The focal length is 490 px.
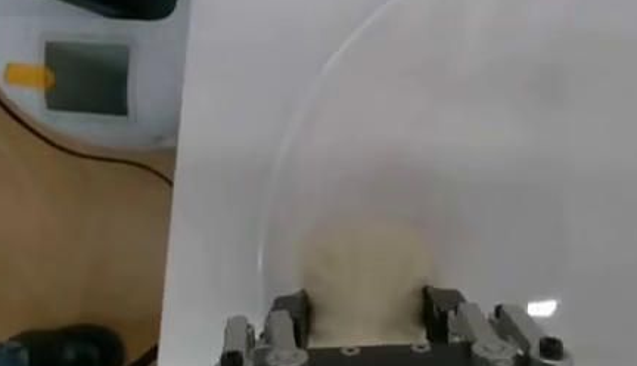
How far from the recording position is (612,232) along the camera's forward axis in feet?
0.760

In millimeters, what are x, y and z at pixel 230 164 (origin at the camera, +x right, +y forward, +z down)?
(-48, 271, -10)

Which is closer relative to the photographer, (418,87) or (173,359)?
(418,87)

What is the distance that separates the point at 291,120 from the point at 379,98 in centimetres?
5.2

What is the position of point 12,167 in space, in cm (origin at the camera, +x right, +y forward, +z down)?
(-71.1, 116.1, -3.6)

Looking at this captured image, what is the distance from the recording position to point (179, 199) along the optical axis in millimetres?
276

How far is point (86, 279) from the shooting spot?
1.114 m

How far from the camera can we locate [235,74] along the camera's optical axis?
0.895ft

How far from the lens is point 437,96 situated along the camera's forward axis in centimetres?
24.1

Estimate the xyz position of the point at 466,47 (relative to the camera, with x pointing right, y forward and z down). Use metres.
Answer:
(0.073, 0.237, -0.066)

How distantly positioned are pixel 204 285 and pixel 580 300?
19.7 centimetres

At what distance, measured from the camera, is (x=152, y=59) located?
2.716 ft

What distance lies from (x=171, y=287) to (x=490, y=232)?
0.175 metres

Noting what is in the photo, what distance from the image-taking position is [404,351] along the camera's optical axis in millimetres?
158

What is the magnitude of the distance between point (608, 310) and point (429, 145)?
0.120 meters

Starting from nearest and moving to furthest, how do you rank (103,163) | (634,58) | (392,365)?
(392,365), (634,58), (103,163)

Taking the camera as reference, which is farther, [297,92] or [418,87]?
[297,92]

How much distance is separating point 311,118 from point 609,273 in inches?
6.54

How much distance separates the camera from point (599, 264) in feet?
0.762

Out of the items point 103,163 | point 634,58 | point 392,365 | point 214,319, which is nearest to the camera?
point 392,365

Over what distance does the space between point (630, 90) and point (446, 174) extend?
9.8 cm

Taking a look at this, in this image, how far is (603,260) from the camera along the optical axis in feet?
0.761
